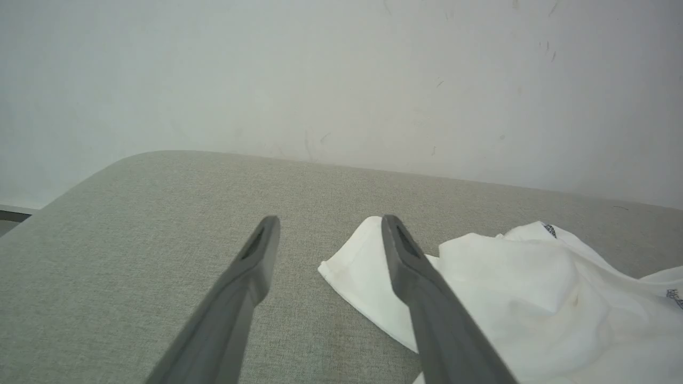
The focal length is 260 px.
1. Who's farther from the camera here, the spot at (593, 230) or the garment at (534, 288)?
The spot at (593, 230) is more distant.
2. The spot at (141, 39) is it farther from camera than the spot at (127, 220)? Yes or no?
yes
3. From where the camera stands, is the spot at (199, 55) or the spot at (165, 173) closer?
The nearer one is the spot at (165, 173).
